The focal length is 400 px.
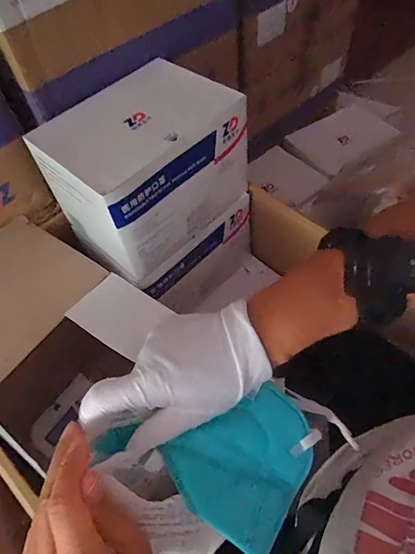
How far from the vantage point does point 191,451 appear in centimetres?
28.3

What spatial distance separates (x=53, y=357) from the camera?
689 millimetres

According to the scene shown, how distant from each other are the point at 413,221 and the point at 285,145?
804mm

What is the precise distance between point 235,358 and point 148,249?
0.36 meters

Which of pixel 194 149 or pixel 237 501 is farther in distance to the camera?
pixel 194 149

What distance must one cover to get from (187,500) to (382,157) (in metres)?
0.78

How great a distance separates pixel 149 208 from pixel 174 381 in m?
0.33

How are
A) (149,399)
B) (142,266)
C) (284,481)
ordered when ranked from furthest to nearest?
(142,266) > (284,481) > (149,399)

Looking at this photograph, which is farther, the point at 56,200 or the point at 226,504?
the point at 56,200

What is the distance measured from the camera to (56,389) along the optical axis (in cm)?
67.7

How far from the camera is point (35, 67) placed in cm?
54.2

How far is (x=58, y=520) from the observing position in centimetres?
20.8

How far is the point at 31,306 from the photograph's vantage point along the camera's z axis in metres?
0.68

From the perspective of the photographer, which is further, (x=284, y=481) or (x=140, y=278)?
(x=140, y=278)

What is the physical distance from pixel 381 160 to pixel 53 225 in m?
0.65

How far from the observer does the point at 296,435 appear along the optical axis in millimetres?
293

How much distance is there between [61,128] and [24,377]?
398 millimetres

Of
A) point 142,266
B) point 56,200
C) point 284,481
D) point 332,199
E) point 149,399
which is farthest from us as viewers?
point 332,199

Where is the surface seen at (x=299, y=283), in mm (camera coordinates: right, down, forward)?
(62, 4, 266)

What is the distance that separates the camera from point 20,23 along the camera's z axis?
0.50 m

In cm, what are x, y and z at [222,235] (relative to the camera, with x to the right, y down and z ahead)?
(2.7, -7.5, 72.0)

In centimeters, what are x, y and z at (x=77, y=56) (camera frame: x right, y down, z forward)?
(-19.4, -32.8, 59.0)

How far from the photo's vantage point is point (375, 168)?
813 millimetres
